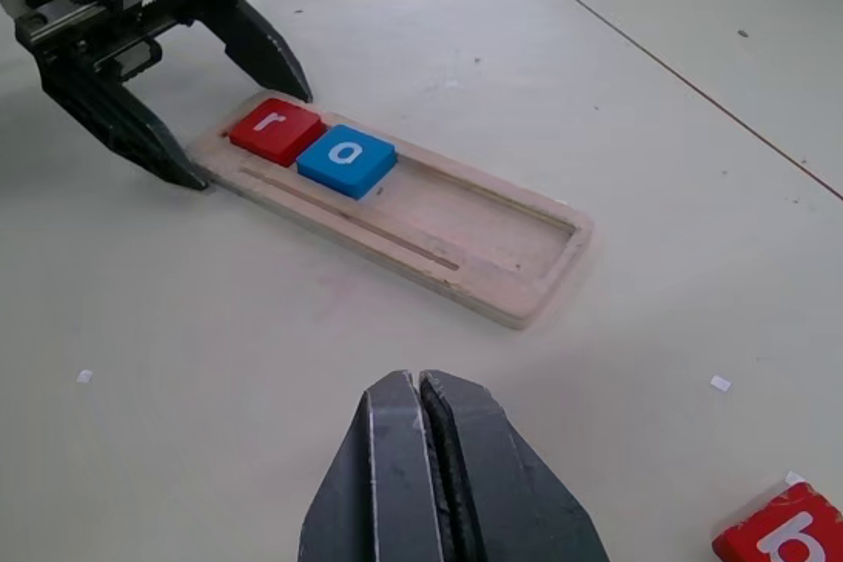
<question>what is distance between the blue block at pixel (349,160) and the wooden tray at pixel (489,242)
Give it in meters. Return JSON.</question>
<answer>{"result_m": 0.069}</answer>
